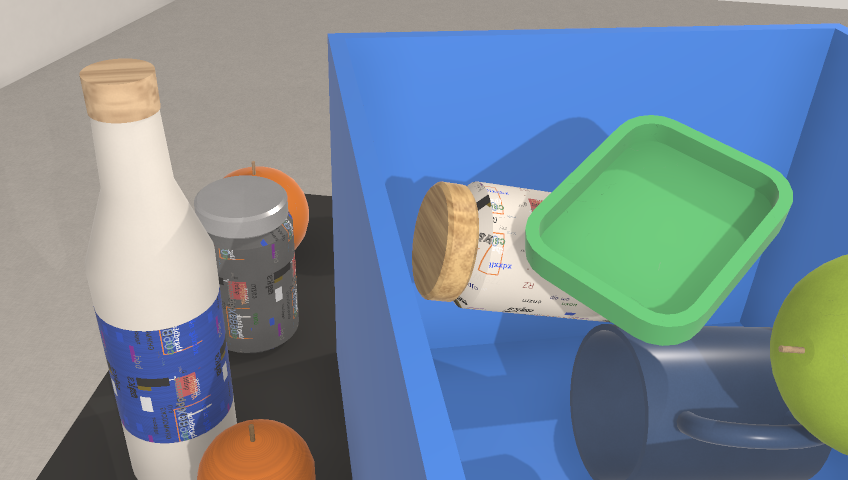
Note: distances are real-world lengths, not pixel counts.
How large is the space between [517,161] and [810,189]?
0.185 meters

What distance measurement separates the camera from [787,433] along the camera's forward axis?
1.072 ft

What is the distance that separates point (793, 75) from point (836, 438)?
250 millimetres

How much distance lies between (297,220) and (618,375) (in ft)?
0.892

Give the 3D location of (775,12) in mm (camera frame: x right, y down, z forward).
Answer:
(1986, -1285, 4472)

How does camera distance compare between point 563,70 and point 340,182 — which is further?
point 563,70

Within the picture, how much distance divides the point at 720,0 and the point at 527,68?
4.706 metres

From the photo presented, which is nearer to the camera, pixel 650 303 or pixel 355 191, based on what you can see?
pixel 355 191

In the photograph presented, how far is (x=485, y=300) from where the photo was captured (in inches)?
14.57

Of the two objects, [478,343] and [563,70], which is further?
[478,343]

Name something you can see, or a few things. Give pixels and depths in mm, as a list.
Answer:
- mug (678, 405): 355 mm
- jar (252, 260): 484 mm

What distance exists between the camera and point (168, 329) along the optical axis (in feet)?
1.224

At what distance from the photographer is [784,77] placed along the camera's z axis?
470mm

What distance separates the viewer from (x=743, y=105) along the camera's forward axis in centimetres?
47.5

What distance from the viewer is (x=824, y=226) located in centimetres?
47.8

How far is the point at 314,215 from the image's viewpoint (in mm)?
683

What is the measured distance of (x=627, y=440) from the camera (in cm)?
42.4

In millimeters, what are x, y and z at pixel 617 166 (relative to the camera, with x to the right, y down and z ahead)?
(93, -35, 379)
